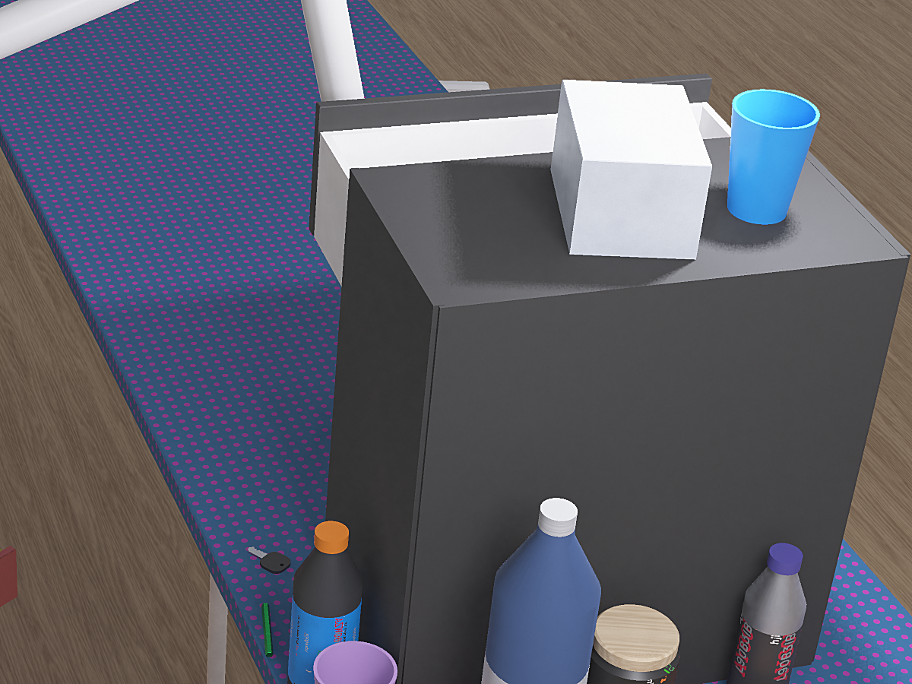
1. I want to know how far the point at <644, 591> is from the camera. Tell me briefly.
About 1.89 m from the camera.
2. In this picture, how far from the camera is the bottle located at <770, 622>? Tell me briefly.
I'd say 1.88 m.
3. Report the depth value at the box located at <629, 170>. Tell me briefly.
Maybe 1.69 m.
